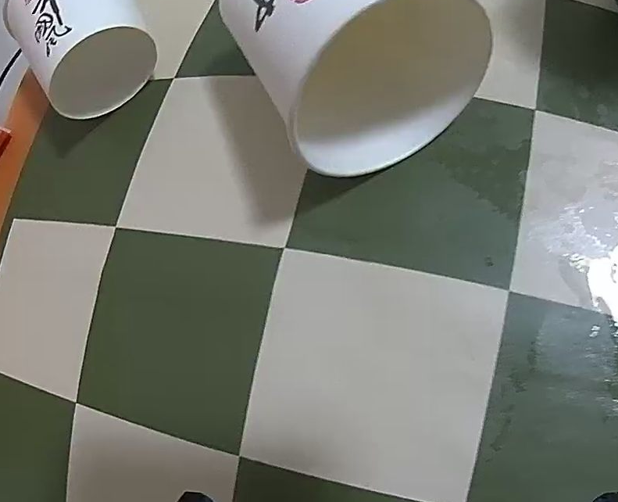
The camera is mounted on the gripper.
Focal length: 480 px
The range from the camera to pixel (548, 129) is 16.6 cm.
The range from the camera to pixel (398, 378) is 15.3 cm.
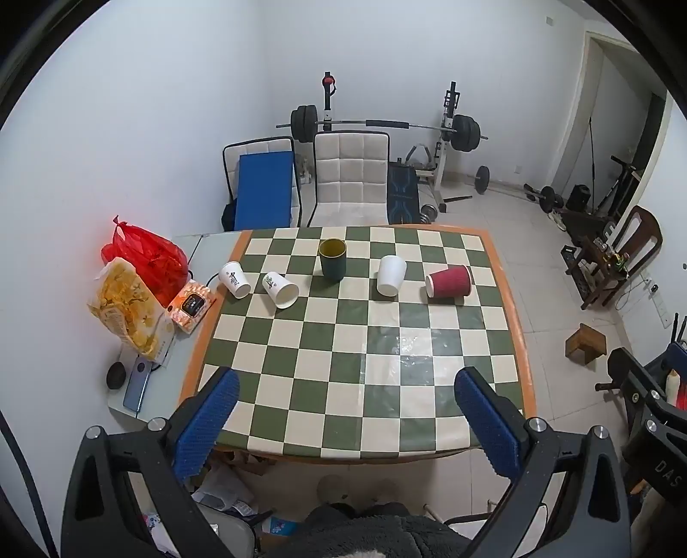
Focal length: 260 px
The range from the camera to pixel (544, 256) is 183.0 cm.
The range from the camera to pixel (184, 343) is 62.0 cm.
